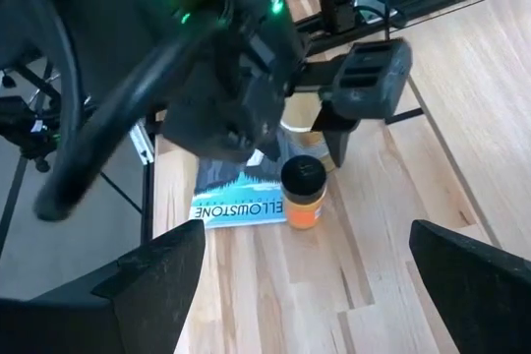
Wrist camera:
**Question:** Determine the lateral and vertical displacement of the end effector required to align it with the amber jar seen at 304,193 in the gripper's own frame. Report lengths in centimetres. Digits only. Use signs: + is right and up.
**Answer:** 1.2, -6.3

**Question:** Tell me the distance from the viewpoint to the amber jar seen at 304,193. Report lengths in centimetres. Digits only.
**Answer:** 30.1

